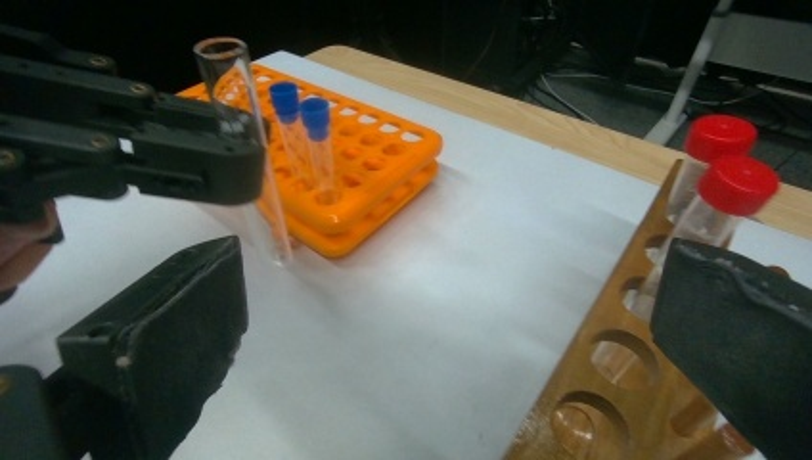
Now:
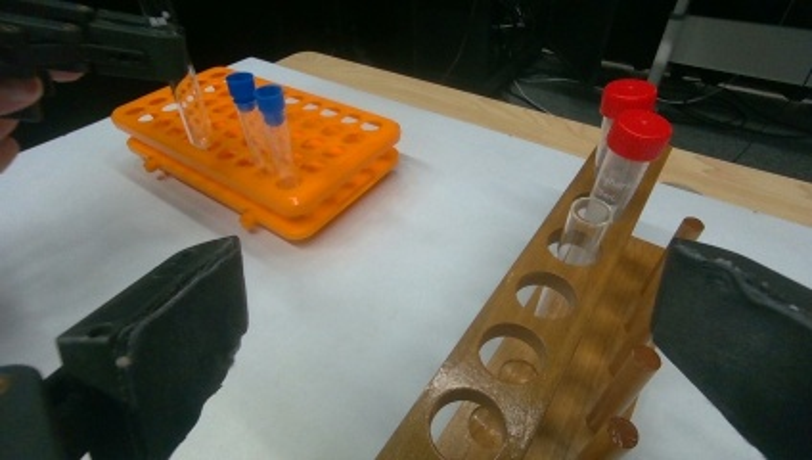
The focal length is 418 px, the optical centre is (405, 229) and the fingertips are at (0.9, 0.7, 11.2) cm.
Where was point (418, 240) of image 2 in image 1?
[459, 261]
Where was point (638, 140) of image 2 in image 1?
[739, 193]
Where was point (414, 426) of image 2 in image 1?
out of view
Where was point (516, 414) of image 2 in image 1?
out of view
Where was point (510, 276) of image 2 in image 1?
[582, 334]
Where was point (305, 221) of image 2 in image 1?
[342, 237]
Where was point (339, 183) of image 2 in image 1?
[380, 198]
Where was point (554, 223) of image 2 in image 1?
[628, 269]
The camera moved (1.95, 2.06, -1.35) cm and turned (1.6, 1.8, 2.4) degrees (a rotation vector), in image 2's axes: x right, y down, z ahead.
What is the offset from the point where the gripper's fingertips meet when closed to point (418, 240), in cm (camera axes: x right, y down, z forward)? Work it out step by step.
Match in image 1: (459, 261)
Lens distortion: small
Without the rotation = (459, 261) rotated by (-1.6, -1.8, -2.4) degrees = (447, 271)
Shift in y = 271 - 240 = 31 px
Pixels from centre = 271 - 229 = 42 px
Depth = (focal length · move down - pixels from centre · move ahead) / shift = (418 · 2.06 - 42 · (-1.35)) / 31 = (861.08 - (-56.7)) / 31 = 917.78 / 31 = 29.6 cm
Right of the camera = (x - centre x) · depth / focal length = (418 - 405) · 29.6 / 418 = 0.9 cm
Down from the camera = (y - centre y) · depth / focal length = (240 - 229) · 29.6 / 418 = 0.8 cm
From the fingertips = (right, down, depth) - fingertips = (0.9, 0.8, 29.6) - (0.9, 0.7, 11.2) = (0.0, 0.1, 18.4) cm
If I closed now, would that point be between the fingertips? no
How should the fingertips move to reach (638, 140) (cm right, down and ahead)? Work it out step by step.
Match in image 1: (739, 193)
Lens distortion: small
Without the rotation = (739, 193) rotated by (-1.6, -1.8, -2.4) degrees = (716, 192)
Shift in x = 716 - 638 = 78 px
Pixels from centre = 716 - 405 = 311 px
Depth = (focal length · move right - pixels from centre · move ahead) / shift = (418 · 1.95 - 311 · (-1.35)) / 78 = (815.1 - (-419.85)) / 78 = 1234.95 / 78 = 15.8 cm
Right of the camera = (x - centre x) · depth / focal length = (638 - 405) · 15.8 / 418 = 8.8 cm
Down from the camera = (y - centre y) · depth / focal length = (140 - 229) · 15.8 / 418 = -3.4 cm
From the fingertips = (right, down, depth) - fingertips = (8.8, -3.4, 15.8) - (0.9, 0.7, 11.2) = (7.9, -4.1, 4.6) cm
If I closed now, would that point be between the fingertips? no
